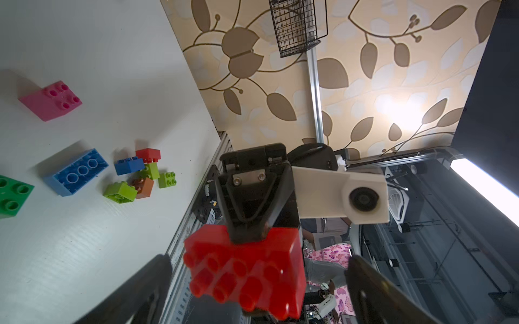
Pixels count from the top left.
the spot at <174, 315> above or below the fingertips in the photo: below
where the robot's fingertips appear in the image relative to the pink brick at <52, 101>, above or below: below
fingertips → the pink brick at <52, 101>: 0.308 m
